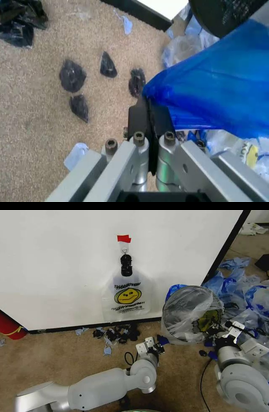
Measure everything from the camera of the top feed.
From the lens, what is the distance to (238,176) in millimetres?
64

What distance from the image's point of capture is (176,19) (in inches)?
22.63

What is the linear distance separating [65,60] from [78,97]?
0.235ft

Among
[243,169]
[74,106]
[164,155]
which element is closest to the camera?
[243,169]

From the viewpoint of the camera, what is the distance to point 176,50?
528 mm

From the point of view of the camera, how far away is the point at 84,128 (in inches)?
12.35

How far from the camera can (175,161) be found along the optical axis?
83mm

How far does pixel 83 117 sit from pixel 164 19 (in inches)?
15.41

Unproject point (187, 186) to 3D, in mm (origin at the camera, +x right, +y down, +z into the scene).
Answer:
(30, 35, 74)

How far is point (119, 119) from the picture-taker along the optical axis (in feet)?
1.201

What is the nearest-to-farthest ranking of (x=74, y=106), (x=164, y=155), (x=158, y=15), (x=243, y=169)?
1. (x=243, y=169)
2. (x=164, y=155)
3. (x=74, y=106)
4. (x=158, y=15)

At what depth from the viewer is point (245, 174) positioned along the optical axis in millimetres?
64

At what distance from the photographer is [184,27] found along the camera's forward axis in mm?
596

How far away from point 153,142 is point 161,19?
0.486 meters

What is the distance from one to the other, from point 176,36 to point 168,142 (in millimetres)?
541

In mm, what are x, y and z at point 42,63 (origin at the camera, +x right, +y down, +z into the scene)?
(-194, -62, 291)

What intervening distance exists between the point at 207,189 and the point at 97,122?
0.296m

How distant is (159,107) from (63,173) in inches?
10.07

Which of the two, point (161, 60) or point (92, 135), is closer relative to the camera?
point (92, 135)

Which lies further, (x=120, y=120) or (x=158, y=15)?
(x=158, y=15)

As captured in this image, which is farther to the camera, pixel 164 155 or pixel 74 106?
pixel 74 106

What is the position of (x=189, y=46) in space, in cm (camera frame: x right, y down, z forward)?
(22.7, -16.8, 54.6)

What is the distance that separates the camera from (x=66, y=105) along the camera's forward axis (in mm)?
301
